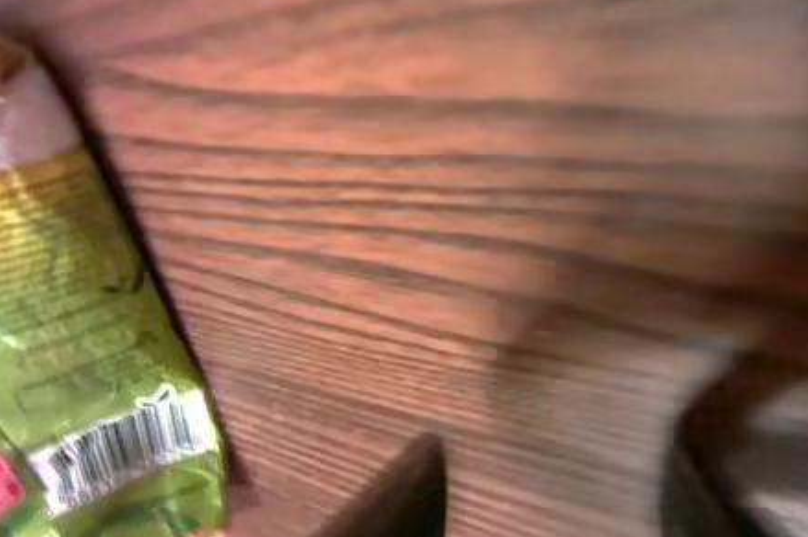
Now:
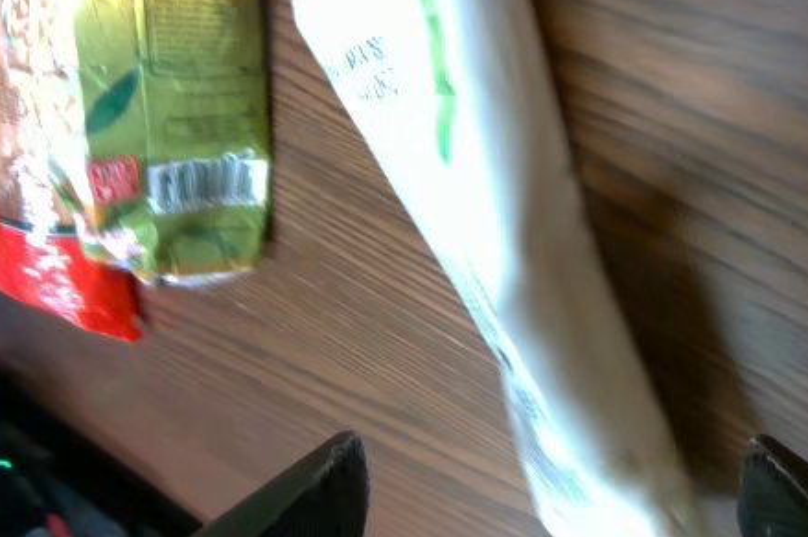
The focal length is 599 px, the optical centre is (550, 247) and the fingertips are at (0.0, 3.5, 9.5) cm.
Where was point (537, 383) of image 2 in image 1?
out of view
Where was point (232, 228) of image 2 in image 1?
[181, 492]
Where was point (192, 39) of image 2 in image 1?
[10, 277]
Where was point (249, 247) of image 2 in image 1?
[210, 508]
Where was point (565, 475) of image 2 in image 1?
out of view
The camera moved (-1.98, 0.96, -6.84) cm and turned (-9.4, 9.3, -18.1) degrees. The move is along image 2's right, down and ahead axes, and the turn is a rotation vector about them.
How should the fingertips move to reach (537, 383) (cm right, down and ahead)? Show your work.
Match in image 1: out of view, so can't triangulate
Estimated depth ≈ 14.5 cm
Right of the camera = (x − centre x) × depth / focal length = (537 − 550) × 14.5 / 599 = -0.3 cm
Down from the camera = (y − centre y) × depth / focal length = (383 − 247) × 14.5 / 599 = 3.3 cm
Offset = (right, down, depth) − fingertips = (-0.3, 3.3, 14.5) − (0.0, 3.5, 9.5) = (-0.3, -0.2, 5.0) cm
Would the fingertips close on that exact spot? no
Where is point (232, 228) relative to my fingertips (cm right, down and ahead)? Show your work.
Match in image 1: (181, 492)
Lens distortion: small
With the camera's turn undone = (181, 492) rotated by (9.4, -9.3, 18.1) degrees = (-1, 258)
Shift in x = -1 − 232 = -233 px
Pixels from centre = -1 − 550 = -551 px
Depth = (focal length × move right − pixels from centre × move ahead) / shift = (599 × (-1.98) − (-551) × (-6.84)) / (-233) = (-1186.02 − 3768.84) / (-233) = -4954.86 / (-233) = 21.3 cm
Right of the camera = (x − centre x) × depth / focal length = (232 − 550) × 21.3 / 599 = -11.3 cm
Down from the camera = (y − centre y) × depth / focal length = (228 − 247) × 21.3 / 599 = -0.7 cm
Offset = (right, down, depth) − fingertips = (-11.3, -0.7, 21.3) − (0.0, 3.5, 9.5) = (-11.3, -4.2, 11.8) cm
Would the fingertips close on that exact spot? no
